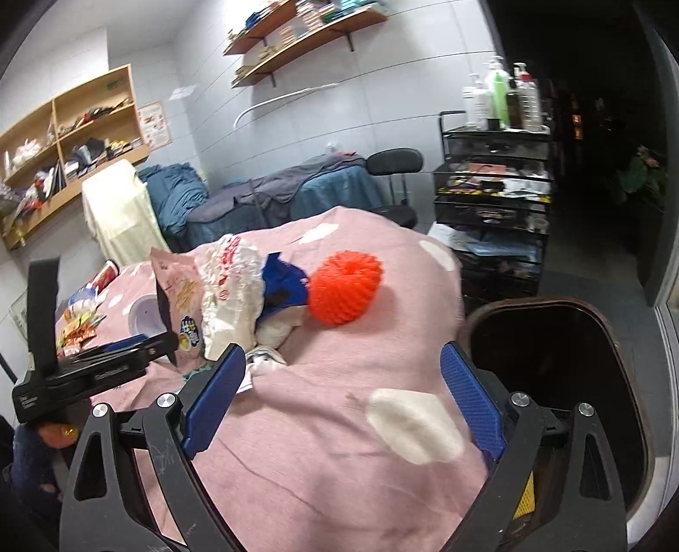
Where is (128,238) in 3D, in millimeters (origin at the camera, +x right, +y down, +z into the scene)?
(-1342, -236, 1271)

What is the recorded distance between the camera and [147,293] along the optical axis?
1.862 feet

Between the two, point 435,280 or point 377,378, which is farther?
point 435,280

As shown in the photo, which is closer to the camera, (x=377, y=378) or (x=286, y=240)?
(x=377, y=378)

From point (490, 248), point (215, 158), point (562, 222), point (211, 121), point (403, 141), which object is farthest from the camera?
point (215, 158)

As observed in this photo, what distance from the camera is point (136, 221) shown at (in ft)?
4.27

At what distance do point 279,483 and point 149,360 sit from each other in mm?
138

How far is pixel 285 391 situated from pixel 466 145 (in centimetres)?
80.2

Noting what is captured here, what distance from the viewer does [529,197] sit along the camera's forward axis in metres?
0.50

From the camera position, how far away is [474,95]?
644 mm

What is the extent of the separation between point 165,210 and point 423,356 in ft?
7.39

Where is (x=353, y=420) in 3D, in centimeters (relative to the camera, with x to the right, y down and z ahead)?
(0.8, 8.7, 14.3)

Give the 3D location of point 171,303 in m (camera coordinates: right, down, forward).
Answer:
(-0.167, 0.027, 0.223)

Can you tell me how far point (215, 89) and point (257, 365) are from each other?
105.53 inches

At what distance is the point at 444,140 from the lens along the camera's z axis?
68.2 cm

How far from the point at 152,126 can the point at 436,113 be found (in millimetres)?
2973

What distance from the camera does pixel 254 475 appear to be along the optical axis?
125 millimetres

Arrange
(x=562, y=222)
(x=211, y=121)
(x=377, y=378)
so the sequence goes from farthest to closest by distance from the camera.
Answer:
(x=211, y=121) > (x=562, y=222) > (x=377, y=378)

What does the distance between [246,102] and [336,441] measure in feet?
7.62

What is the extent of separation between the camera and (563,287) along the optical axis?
1.08 m

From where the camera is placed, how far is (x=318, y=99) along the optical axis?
1373mm

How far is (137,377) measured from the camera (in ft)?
0.46

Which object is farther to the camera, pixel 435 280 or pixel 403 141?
pixel 403 141
